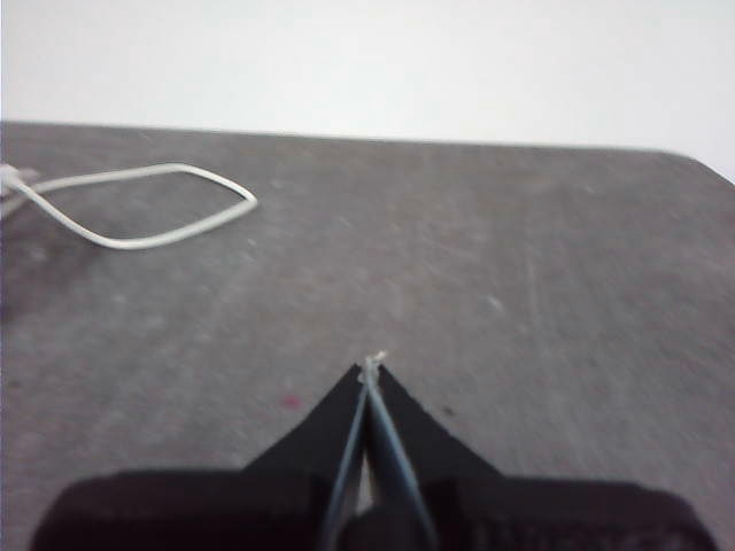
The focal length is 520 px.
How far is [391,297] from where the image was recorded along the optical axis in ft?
1.283

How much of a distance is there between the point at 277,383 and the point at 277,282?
0.369 ft

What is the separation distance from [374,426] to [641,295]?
1.186ft

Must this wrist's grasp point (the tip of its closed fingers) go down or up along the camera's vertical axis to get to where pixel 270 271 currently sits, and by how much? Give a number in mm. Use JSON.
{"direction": "up", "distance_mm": 28}

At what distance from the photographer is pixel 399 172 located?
0.622m

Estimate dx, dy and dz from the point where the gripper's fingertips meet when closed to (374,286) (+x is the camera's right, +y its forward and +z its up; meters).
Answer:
(-0.001, 0.269, 0.016)

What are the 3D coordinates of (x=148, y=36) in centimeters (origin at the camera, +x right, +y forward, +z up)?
(-29.6, 67.7, 31.0)

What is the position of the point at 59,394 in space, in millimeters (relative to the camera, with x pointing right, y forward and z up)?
(-178, 292, -68)

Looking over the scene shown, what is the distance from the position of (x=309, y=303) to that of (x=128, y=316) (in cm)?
12.3

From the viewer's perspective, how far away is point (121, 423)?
277mm

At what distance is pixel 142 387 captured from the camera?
300 millimetres

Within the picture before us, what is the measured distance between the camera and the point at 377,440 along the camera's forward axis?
108 millimetres

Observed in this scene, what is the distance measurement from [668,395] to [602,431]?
2.32 inches

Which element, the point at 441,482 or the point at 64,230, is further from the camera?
the point at 64,230

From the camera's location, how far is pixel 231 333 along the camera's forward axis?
0.346m

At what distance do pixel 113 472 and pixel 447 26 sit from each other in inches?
24.32

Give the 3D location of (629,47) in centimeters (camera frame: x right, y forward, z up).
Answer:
(32.3, 66.4, 28.9)

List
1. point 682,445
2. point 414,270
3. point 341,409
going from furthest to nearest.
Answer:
point 414,270 > point 682,445 > point 341,409

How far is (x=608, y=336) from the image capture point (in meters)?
0.361

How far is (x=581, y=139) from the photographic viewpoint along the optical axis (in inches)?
28.66

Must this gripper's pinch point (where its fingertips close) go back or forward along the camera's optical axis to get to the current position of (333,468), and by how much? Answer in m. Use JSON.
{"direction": "back", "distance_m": 0.053}

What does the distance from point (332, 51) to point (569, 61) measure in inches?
12.10

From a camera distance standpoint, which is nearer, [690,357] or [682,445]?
[682,445]

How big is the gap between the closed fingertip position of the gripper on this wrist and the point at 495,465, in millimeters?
161

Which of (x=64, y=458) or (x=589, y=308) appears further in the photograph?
(x=589, y=308)

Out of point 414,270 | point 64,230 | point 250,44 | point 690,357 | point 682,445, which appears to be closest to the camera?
point 682,445

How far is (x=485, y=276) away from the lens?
0.423 metres
